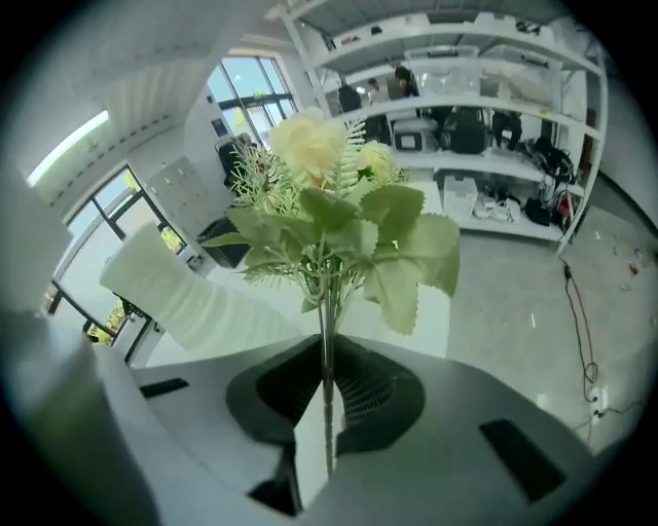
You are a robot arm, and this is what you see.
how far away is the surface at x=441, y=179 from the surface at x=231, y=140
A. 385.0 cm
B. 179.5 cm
A
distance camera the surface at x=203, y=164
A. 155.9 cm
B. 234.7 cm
B
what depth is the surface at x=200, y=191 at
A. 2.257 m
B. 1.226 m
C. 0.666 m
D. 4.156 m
A
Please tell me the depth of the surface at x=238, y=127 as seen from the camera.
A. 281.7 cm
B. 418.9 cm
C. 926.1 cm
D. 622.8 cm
A
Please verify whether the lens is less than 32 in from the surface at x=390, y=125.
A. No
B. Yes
A
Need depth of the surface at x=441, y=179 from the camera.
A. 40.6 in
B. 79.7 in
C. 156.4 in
A
